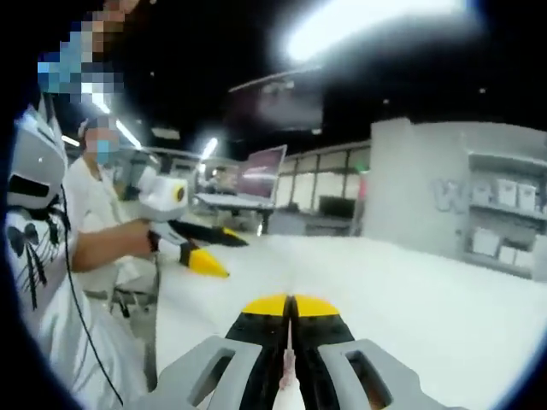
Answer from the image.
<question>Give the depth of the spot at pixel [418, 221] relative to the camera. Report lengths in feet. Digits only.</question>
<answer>7.4</answer>
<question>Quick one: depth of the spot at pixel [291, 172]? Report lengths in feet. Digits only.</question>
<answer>17.0</answer>
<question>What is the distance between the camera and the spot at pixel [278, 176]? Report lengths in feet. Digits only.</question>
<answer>2.3</answer>
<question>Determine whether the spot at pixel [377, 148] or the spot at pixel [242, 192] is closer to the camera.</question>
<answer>spot at pixel [242, 192]</answer>
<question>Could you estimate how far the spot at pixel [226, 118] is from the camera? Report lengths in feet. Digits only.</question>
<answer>2.8</answer>
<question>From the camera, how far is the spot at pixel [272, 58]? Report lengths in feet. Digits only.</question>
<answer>5.9</answer>
